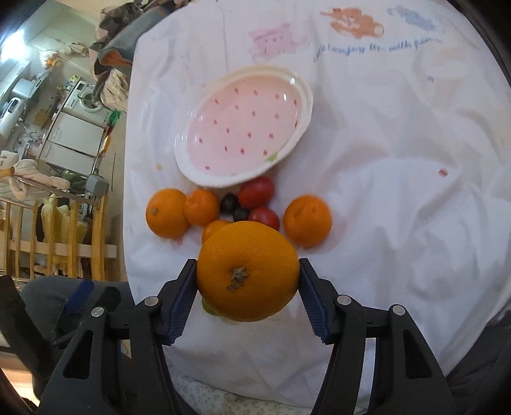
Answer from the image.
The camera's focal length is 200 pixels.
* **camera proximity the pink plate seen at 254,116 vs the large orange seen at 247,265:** large orange
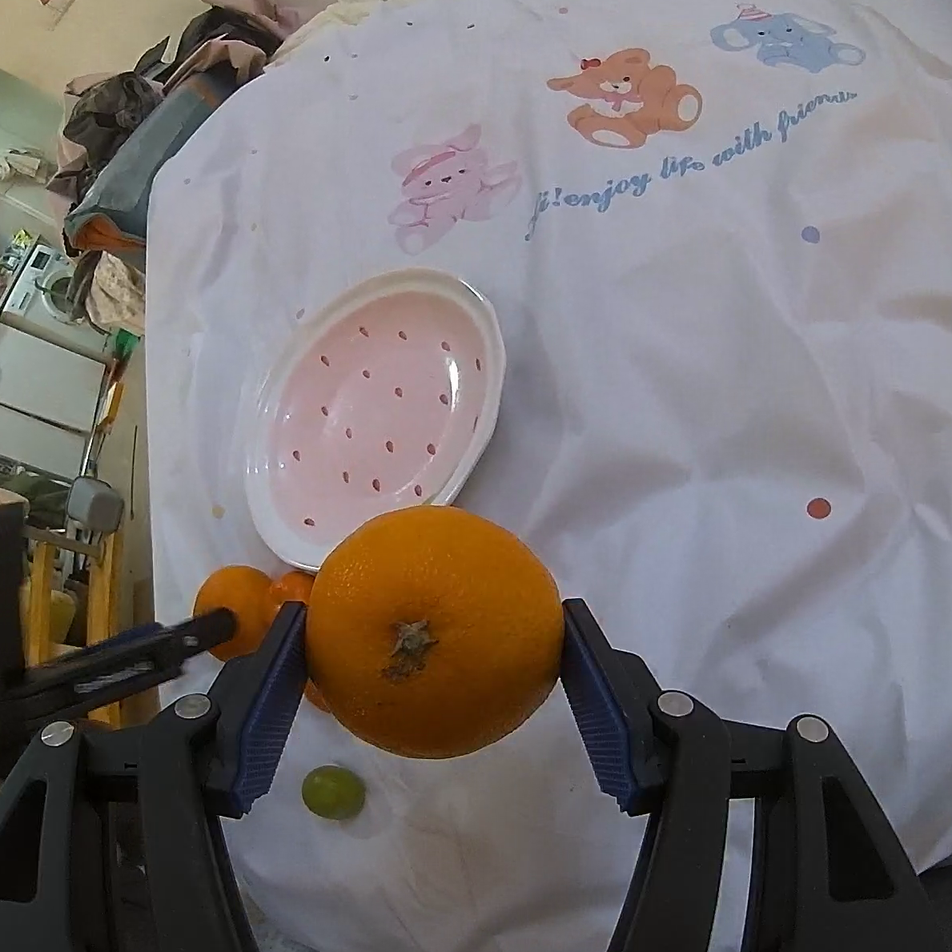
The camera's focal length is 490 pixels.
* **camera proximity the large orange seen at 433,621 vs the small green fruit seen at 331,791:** large orange
